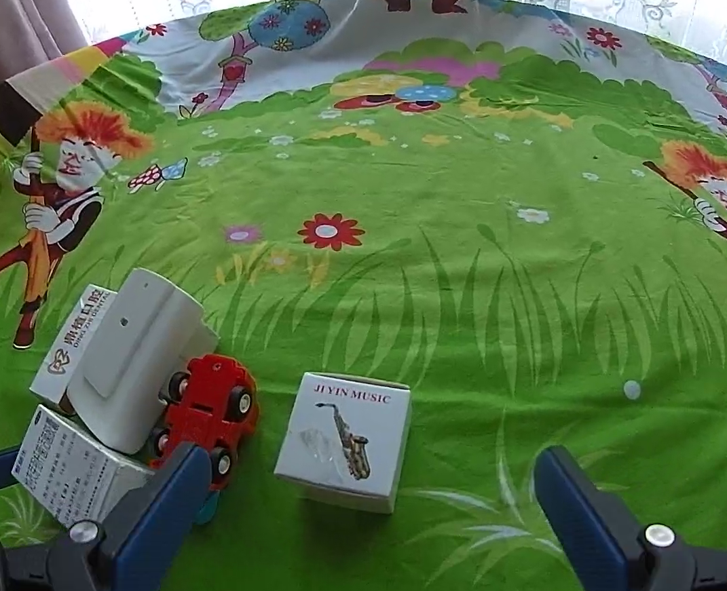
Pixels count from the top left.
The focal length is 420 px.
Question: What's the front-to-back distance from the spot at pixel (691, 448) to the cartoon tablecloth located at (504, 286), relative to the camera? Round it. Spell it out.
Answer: Seven centimetres

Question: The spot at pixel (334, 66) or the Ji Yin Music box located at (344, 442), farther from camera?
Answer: The spot at pixel (334, 66)

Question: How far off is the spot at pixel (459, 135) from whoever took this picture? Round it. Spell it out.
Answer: Thirty-one centimetres

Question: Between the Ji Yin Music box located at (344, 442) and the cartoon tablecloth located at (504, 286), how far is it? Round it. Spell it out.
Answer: Thirteen centimetres

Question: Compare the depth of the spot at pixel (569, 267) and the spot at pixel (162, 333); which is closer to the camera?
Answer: The spot at pixel (162, 333)

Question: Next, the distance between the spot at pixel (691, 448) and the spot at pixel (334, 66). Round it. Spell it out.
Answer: Forty-seven centimetres

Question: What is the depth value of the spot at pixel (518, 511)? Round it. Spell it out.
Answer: Fifteen centimetres

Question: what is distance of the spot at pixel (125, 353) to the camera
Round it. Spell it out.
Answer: Seventeen centimetres

